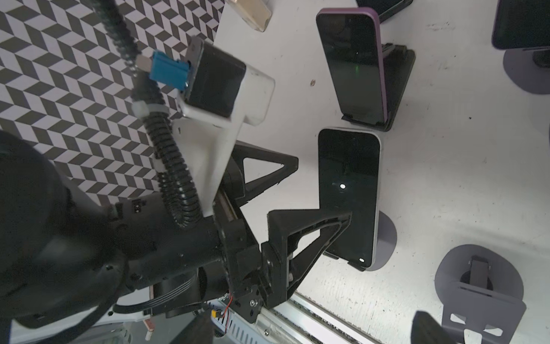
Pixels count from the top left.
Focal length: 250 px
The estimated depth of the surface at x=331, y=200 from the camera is 0.269 m.
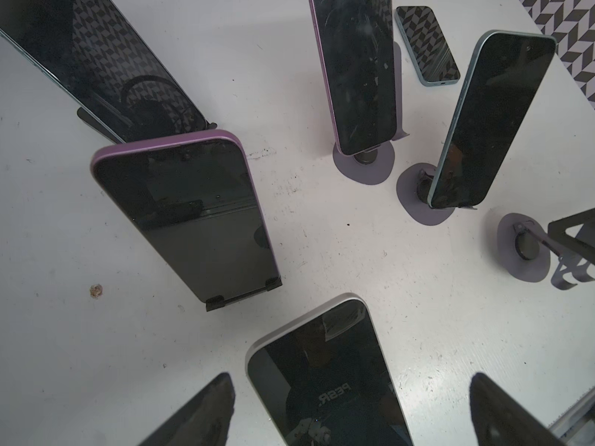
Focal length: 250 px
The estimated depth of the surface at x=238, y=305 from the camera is 0.273 m.
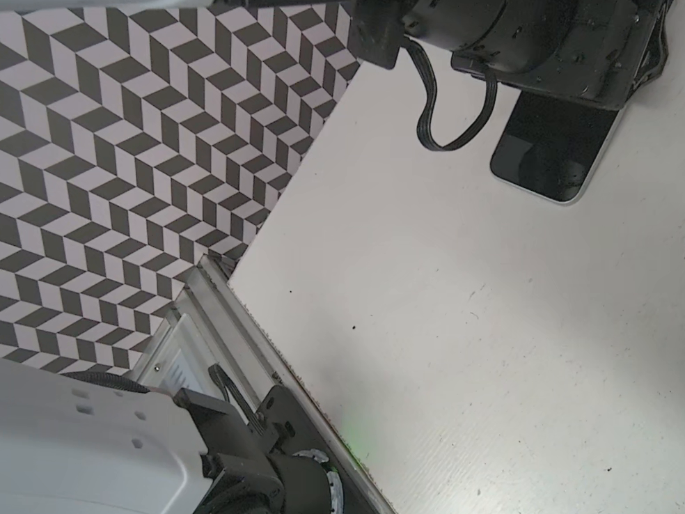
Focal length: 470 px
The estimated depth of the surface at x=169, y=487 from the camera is 0.225 m.
